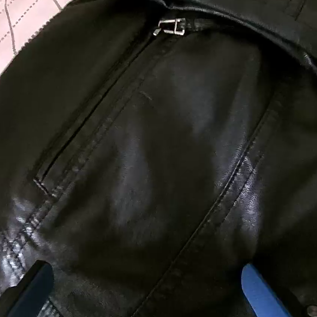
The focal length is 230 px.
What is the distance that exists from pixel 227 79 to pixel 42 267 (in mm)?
137

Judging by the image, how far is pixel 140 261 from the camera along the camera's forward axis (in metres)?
0.108

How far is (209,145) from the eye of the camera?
4.60 inches

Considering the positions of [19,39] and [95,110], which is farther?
[19,39]

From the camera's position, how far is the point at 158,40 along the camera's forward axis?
136mm

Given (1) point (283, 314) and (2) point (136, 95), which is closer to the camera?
(1) point (283, 314)

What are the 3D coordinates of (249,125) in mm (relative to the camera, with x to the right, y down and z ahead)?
(48, -18, 115)

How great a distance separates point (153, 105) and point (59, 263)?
0.105 meters

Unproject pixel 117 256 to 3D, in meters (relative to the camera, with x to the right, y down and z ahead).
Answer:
(-0.021, 0.051, 0.110)

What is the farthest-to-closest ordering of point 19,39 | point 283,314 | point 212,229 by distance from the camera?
point 19,39 > point 212,229 > point 283,314

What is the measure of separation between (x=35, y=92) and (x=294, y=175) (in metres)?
0.173

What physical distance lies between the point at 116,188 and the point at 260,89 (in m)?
0.097

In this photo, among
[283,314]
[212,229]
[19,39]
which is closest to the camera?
[283,314]

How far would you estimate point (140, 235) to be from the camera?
11.2 centimetres

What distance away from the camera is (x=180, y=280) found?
4.04 inches

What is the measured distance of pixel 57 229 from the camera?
0.117m

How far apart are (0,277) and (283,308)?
6.77 inches

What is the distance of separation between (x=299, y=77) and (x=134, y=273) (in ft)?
0.487

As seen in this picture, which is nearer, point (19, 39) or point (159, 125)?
point (159, 125)

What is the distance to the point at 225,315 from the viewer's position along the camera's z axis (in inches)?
3.70

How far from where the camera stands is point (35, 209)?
0.122 m

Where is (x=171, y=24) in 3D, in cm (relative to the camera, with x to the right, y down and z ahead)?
(1.0, -9.2, 13.7)

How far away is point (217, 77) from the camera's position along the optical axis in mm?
123
